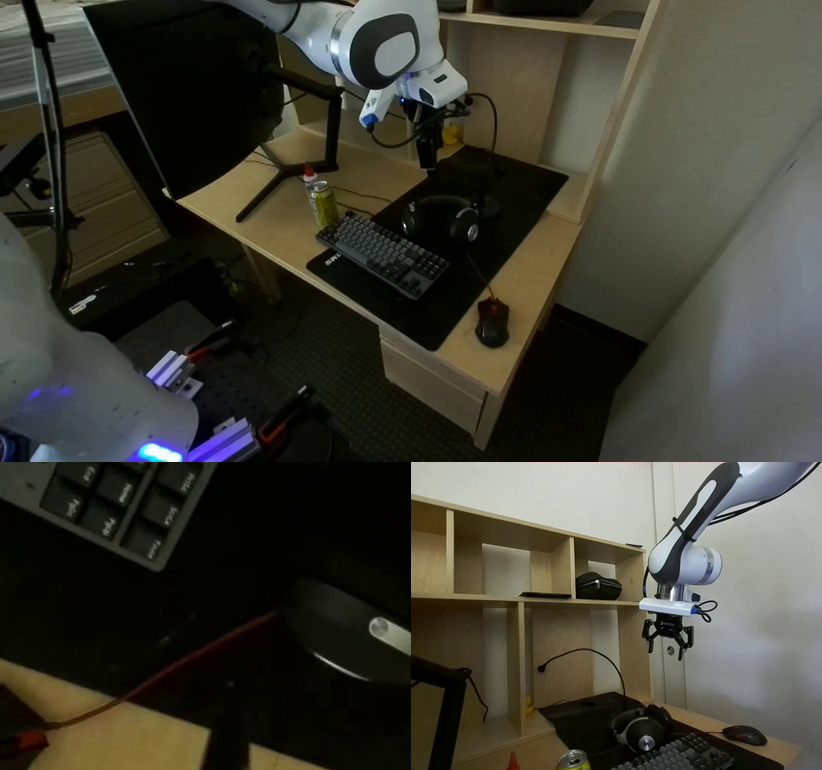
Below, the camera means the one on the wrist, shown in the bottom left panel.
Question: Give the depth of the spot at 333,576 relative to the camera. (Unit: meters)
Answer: 0.340m

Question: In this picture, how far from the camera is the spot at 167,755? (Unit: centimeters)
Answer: 46.8cm

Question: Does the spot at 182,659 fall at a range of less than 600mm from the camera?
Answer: yes

